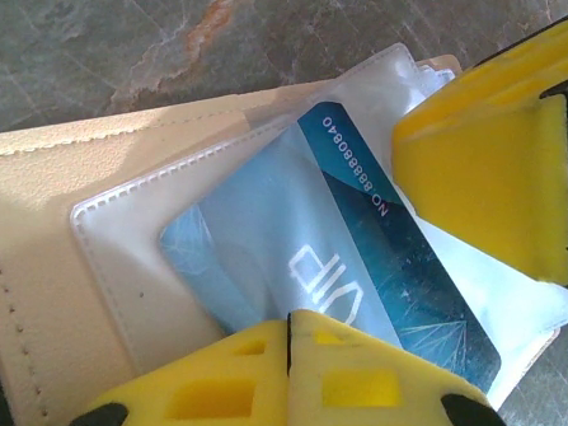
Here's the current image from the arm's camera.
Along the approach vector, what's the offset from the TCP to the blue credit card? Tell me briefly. Something like 19 millimeters.
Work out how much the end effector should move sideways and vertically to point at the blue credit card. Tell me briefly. 2 millimeters right and 12 millimeters up, then it's aligned.
